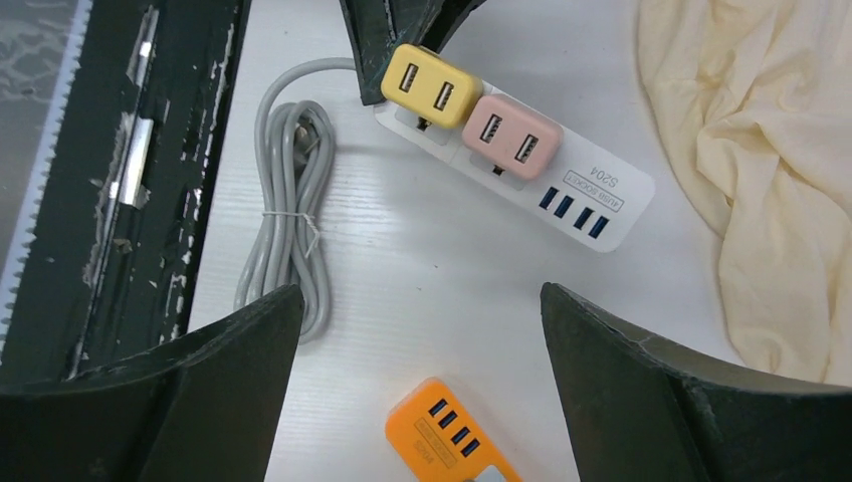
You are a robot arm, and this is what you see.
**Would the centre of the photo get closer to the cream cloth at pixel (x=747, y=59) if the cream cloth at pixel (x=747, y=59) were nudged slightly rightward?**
no

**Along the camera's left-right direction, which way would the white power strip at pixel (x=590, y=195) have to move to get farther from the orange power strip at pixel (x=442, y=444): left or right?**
right

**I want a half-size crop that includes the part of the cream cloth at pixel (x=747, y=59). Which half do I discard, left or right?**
left

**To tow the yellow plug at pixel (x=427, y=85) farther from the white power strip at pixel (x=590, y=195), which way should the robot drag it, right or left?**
left

